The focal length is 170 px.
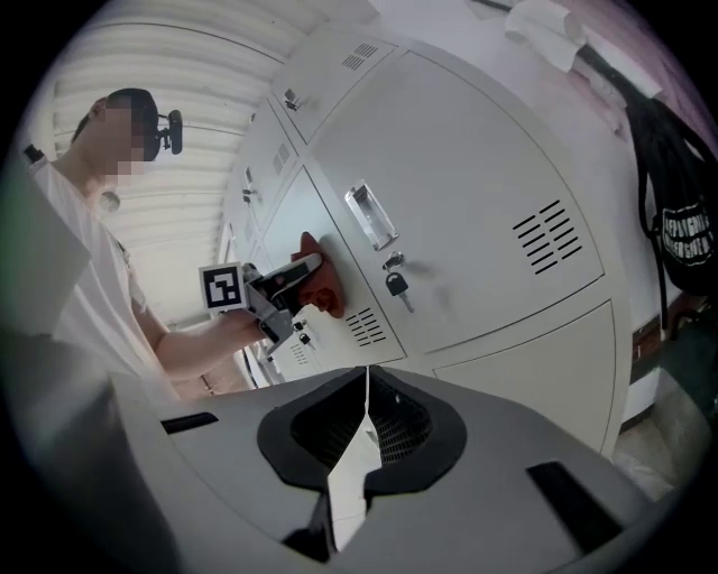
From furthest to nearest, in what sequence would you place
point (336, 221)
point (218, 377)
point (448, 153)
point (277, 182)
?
1. point (218, 377)
2. point (277, 182)
3. point (336, 221)
4. point (448, 153)

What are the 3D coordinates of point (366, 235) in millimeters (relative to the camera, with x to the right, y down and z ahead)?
(7, -76, 251)

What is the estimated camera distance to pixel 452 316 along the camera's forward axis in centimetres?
20.1

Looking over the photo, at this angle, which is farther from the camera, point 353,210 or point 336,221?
point 336,221

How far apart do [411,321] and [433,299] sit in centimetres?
4.8

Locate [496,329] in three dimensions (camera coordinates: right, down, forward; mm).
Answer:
(162, 52, 170)

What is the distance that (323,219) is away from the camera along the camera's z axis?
295mm

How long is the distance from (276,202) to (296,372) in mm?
526

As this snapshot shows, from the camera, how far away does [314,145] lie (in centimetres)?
27.2

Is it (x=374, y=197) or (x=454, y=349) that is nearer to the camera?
(x=454, y=349)

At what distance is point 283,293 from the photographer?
0.842 ft

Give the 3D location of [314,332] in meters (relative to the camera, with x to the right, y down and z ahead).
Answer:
(-0.113, 0.111, 0.390)

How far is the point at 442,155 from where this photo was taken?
0.163 m

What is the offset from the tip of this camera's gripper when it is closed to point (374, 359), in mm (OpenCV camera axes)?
(29, 82, 191)

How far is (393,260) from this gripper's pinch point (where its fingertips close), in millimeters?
144

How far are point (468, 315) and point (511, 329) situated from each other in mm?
55

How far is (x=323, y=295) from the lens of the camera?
0.277 m

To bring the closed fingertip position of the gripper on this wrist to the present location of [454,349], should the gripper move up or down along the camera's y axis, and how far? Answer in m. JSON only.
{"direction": "down", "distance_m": 0.033}

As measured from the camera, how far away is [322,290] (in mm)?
275

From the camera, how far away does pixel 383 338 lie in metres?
0.275

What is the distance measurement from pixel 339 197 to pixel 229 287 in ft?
0.713

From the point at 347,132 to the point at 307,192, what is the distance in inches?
5.31

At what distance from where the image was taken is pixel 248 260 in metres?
0.561

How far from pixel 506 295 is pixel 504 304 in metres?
0.011

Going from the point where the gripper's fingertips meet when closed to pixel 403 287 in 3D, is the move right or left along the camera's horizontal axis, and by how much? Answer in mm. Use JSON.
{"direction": "right", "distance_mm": 55}

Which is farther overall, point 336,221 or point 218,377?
point 218,377

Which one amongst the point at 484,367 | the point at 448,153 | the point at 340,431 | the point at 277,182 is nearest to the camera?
the point at 340,431
